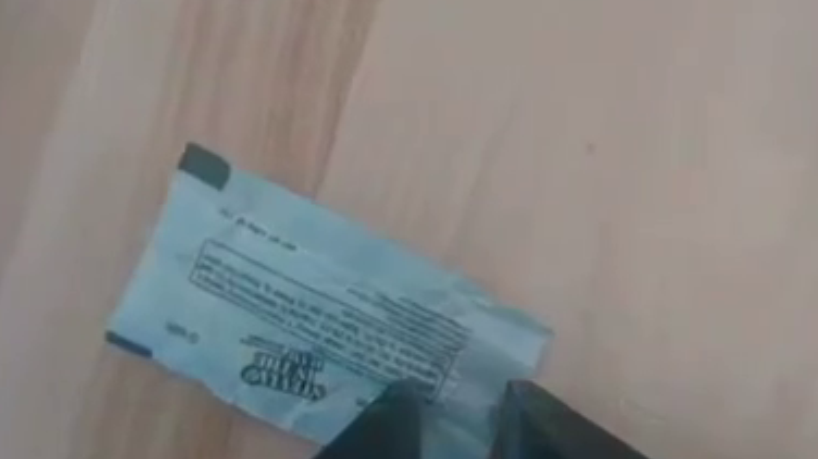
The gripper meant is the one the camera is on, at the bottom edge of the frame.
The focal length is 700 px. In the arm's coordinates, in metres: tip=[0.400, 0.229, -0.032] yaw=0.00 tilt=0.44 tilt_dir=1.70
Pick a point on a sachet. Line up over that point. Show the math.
Sachet: pixel (329, 329)
Going straight down, the gripper lands at: (460, 434)
Offset right in the image: about -0.016 m
Offset up in the image: about 0.015 m
Image right, in the arm's axes = (cos(yaw), sin(yaw)) = (cos(0.00), sin(0.00)) = (1.000, 0.000)
Image up, in the arm's axes = (-sin(yaw), cos(yaw)) = (0.000, 1.000)
Move = offset right * image right + offset up * image up = -0.016 * (1.000, 0.000) + 0.015 * (0.000, 1.000) = (-0.016, 0.015) m
Goal = tip + move = (0.400, 0.229) + (-0.016, 0.015) = (0.384, 0.244) m
Distance to move = sqrt((-0.016)^2 + 0.015^2) = 0.022 m
Lined up already (within 0.02 m)? 0.022 >= 0.02, so no
